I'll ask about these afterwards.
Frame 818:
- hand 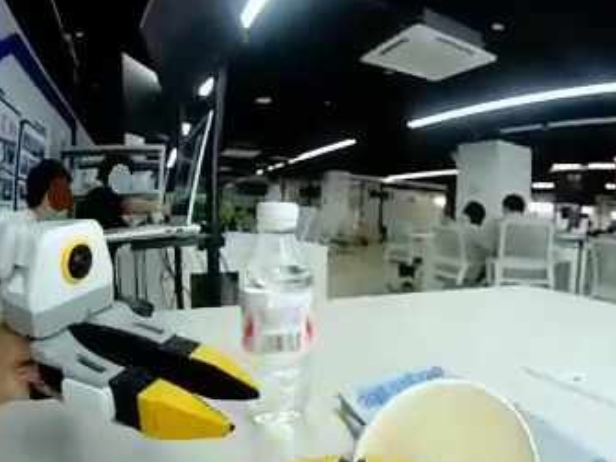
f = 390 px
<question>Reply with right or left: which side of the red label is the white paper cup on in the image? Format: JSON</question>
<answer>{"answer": "right"}</answer>
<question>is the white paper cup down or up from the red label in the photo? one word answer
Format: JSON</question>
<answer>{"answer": "down"}</answer>
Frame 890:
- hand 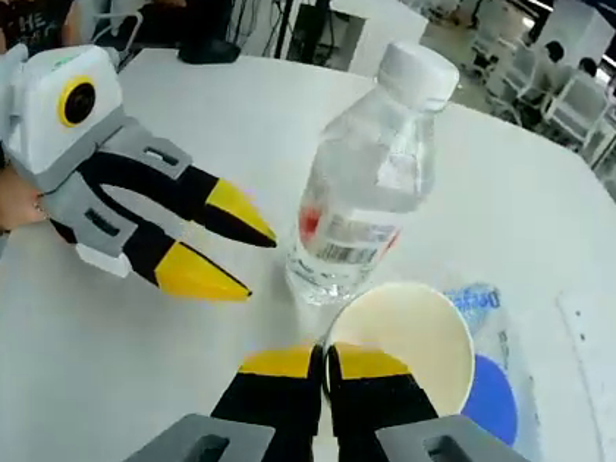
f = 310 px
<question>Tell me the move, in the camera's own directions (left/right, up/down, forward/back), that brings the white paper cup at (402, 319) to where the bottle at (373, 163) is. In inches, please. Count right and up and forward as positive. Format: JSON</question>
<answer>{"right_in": -0.6, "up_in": 2.8, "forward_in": -0.2}</answer>
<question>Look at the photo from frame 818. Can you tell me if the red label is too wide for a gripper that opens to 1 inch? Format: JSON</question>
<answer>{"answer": true}</answer>
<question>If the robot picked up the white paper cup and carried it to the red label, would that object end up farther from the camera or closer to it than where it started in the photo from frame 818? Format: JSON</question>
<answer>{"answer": "farther"}</answer>
